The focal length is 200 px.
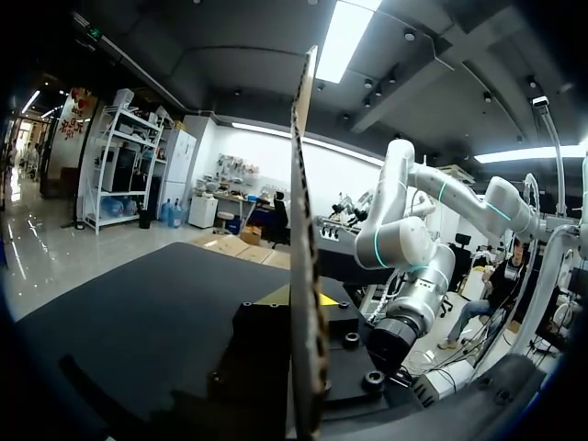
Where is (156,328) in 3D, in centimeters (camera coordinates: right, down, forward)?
(-24.7, 20.1, 23.4)

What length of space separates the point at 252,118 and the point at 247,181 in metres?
1.616

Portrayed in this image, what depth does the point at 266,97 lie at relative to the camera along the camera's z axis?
423.0 centimetres

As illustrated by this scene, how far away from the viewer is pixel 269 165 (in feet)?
16.086

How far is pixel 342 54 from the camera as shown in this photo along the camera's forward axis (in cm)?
132.9

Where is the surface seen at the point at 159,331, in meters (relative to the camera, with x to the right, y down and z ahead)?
(-0.238, 0.203, 0.231)

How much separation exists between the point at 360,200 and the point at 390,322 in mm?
2089

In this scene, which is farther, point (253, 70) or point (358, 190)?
point (358, 190)

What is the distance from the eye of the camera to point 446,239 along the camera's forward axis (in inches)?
197.95

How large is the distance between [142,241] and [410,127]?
568.3cm

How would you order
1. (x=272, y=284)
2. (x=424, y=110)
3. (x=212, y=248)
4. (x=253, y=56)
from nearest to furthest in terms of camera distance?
(x=272, y=284)
(x=212, y=248)
(x=253, y=56)
(x=424, y=110)

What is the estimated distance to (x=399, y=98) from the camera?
2.338 meters

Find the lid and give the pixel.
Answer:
(302, 184)

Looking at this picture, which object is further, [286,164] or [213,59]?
[286,164]

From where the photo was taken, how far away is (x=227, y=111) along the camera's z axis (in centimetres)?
424.4

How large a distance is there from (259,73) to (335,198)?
11.679 ft

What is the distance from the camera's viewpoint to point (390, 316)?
0.284m

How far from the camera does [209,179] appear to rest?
4582mm
